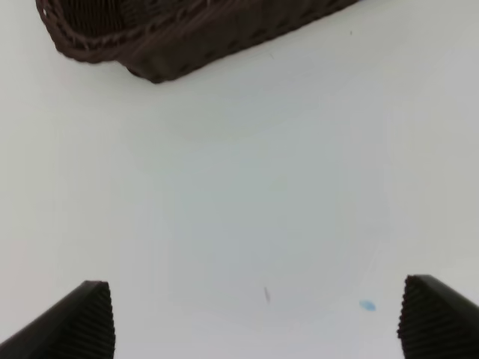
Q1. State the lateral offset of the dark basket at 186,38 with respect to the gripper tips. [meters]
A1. left by 0.040

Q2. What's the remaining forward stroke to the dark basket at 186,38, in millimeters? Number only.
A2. 211

